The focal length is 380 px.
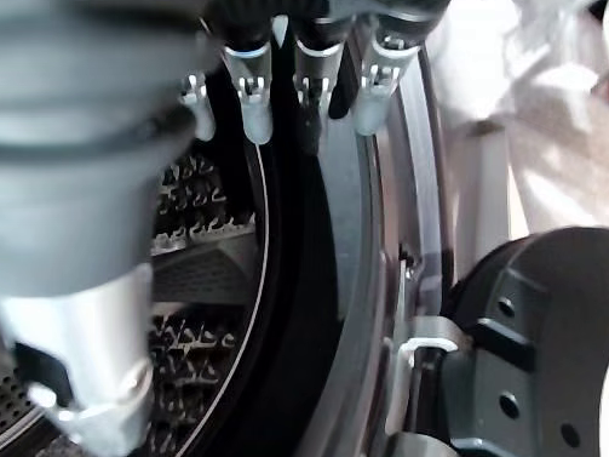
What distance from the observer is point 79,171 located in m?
0.052

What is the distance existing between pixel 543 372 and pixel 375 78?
153 millimetres

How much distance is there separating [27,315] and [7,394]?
52.3 cm

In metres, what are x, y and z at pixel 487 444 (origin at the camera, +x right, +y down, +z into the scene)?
(0.069, 0.082, 0.153)

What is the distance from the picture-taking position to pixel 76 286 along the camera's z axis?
0.063m

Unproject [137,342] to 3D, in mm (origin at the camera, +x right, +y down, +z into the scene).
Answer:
(-35, 24, 77)

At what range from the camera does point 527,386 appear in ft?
0.585

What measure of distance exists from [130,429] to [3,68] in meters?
0.078

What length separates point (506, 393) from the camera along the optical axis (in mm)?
172

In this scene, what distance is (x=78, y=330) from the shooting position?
2.65 inches

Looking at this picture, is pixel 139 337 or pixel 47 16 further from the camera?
pixel 139 337

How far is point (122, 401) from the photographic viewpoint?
7.9 centimetres

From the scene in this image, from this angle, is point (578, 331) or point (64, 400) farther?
point (578, 331)

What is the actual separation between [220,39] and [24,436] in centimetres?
51.5

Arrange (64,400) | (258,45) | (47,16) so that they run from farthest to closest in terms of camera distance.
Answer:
(258,45)
(64,400)
(47,16)

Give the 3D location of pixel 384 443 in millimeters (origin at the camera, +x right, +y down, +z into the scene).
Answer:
(34, 92, 169)

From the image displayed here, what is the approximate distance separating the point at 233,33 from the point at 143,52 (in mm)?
72

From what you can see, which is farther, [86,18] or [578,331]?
[578,331]

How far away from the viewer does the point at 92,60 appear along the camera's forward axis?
4.6 centimetres

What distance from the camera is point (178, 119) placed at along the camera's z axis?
0.062 meters

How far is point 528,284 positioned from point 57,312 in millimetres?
222

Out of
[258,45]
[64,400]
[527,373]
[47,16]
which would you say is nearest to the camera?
[47,16]

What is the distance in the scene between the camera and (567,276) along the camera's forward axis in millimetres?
228
